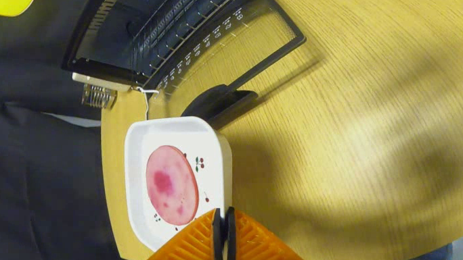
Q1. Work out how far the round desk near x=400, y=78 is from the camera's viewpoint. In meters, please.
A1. 0.131 m, roughly.

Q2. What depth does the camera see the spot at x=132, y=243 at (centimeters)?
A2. 38.4 cm from the camera.

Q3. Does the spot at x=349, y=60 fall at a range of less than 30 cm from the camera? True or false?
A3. true

